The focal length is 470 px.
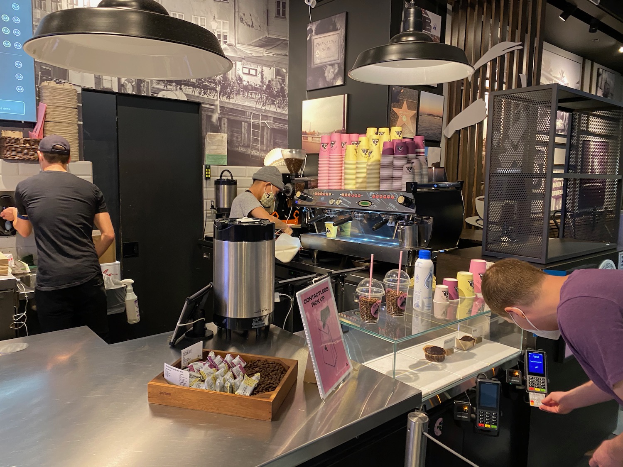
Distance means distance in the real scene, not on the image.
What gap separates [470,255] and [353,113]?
224 centimetres

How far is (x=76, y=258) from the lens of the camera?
2979 millimetres

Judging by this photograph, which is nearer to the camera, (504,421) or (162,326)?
(504,421)

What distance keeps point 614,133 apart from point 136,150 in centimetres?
374

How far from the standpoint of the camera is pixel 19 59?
138 inches

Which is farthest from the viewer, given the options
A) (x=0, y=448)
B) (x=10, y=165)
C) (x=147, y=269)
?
(x=147, y=269)

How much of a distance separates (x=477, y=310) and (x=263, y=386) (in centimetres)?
109

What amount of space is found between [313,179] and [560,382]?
8.24 feet

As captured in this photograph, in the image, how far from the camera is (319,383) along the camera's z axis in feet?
4.41

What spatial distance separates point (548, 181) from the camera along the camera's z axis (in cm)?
237

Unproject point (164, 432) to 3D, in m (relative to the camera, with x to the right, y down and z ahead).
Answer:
(-0.36, 0.49, 1.16)

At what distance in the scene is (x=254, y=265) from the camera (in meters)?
1.72

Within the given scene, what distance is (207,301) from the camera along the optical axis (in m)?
4.48

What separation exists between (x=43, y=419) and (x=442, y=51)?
6.43ft

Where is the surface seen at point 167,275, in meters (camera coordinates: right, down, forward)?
(-1.38, 0.40, 4.52)

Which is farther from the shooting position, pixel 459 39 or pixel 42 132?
pixel 459 39

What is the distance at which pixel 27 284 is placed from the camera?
129 inches

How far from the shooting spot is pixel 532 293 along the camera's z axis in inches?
61.3

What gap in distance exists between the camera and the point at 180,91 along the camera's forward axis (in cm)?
444

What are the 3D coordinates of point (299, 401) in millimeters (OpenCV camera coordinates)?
(-35, 479, 1344)

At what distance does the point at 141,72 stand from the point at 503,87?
3.65 metres

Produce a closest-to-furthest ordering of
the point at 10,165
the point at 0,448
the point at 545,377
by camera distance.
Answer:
the point at 0,448, the point at 545,377, the point at 10,165

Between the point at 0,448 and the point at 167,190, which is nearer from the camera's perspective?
the point at 0,448
